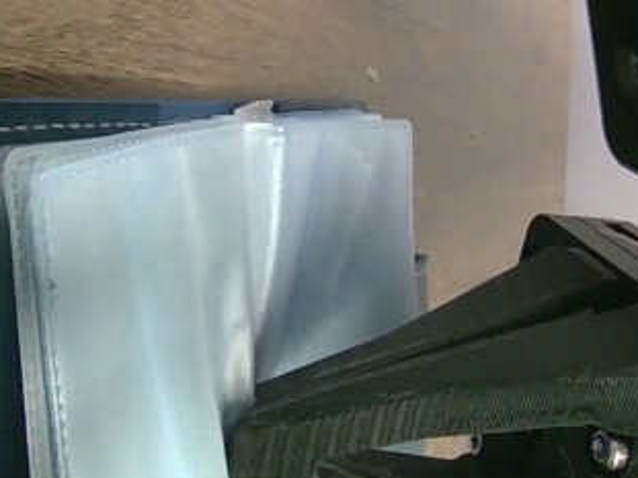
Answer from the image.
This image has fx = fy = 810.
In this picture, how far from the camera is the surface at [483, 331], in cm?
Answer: Approx. 14.7 cm.
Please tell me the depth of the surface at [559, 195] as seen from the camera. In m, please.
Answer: Approx. 0.613 m.
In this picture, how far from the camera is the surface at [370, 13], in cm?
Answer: Approx. 21.9 cm.
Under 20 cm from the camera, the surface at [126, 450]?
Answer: Yes.
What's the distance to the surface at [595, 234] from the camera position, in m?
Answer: Approx. 0.176 m.
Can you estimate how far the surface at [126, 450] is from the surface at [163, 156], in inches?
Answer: Approx. 1.5 in.
